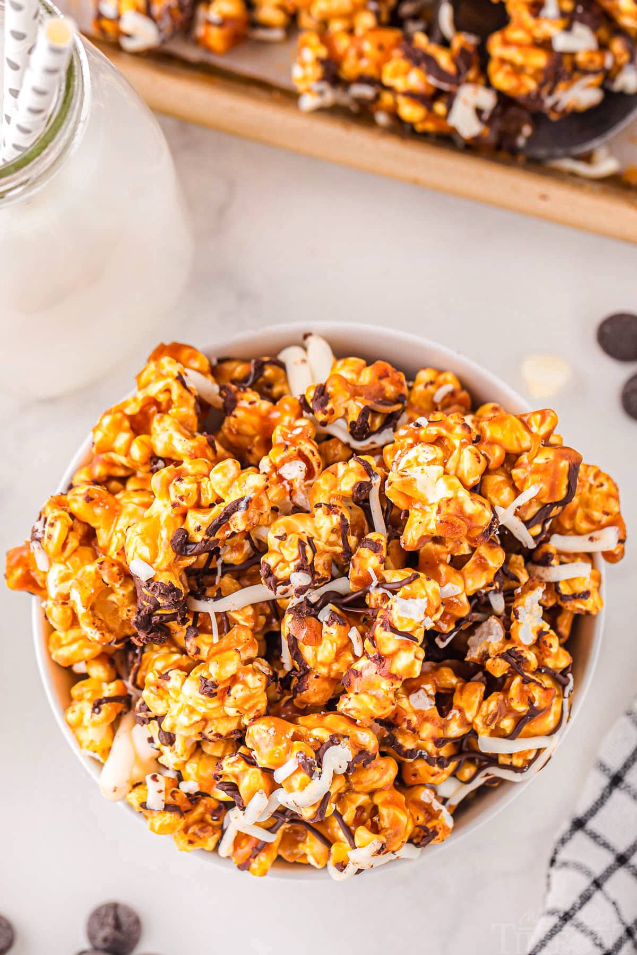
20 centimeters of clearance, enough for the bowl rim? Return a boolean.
true

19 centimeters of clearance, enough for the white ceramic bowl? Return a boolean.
true

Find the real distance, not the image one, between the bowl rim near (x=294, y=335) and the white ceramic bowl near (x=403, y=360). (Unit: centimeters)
about 2.7 centimeters

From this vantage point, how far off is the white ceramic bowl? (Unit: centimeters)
about 34.8 centimeters

